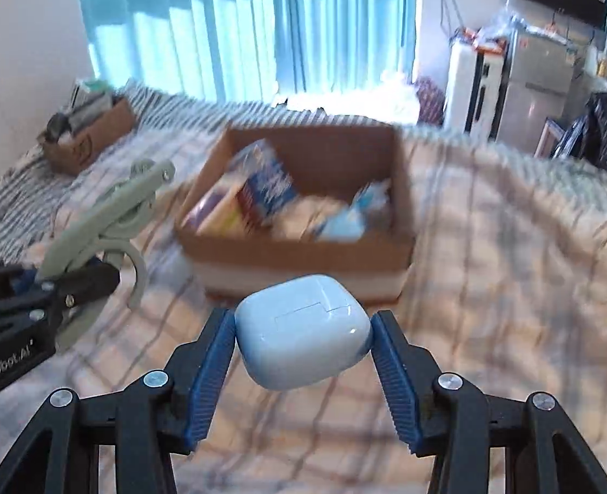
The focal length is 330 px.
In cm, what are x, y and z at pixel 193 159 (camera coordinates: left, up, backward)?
(18.7, 14.7, -53.2)

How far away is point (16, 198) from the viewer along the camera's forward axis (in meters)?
0.51

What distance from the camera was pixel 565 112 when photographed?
1.42 m

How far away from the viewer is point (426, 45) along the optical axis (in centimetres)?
174.0

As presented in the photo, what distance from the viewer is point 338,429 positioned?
0.24m

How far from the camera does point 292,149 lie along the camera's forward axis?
1.334ft

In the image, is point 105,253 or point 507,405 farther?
point 105,253

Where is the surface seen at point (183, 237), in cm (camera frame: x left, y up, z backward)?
(10.6, 0.8, -28.1)

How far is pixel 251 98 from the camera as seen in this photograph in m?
1.82

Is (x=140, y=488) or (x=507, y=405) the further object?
(x=507, y=405)

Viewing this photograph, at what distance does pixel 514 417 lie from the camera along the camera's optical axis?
0.202ft

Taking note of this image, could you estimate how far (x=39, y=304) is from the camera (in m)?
0.11

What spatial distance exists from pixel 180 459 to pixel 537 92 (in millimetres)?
2062

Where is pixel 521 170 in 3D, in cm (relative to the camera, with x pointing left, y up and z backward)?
(-34.3, 11.5, -43.3)

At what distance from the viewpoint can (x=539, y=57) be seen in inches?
48.18

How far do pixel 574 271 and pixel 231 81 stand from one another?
172.7 centimetres

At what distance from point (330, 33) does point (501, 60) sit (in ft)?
3.81

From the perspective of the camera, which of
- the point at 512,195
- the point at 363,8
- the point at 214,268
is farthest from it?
the point at 363,8

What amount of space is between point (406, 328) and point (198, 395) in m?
0.28

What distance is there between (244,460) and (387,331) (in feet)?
0.70

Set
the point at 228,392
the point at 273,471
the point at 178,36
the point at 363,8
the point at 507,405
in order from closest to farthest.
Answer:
the point at 507,405 < the point at 273,471 < the point at 228,392 < the point at 178,36 < the point at 363,8

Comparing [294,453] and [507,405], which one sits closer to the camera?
[507,405]

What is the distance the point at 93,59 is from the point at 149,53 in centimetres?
29.6
